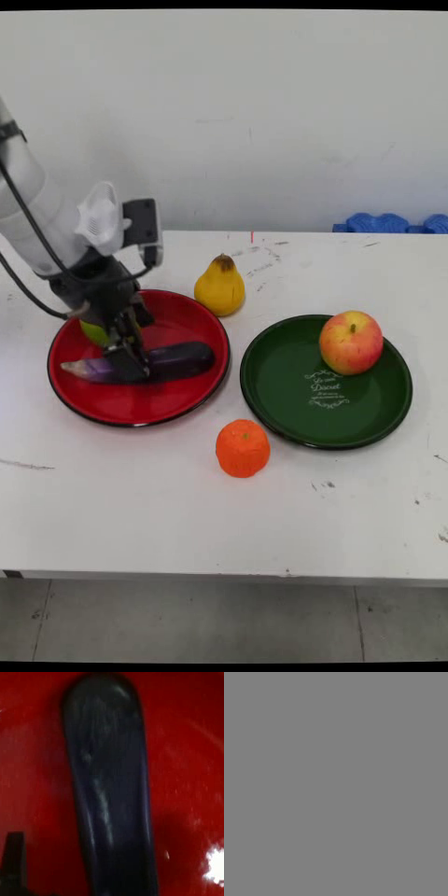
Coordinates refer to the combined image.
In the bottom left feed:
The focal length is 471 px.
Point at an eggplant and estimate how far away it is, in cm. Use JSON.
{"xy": [110, 796], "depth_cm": 21.1}
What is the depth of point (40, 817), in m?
0.238
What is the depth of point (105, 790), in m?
0.211
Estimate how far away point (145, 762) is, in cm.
21.3
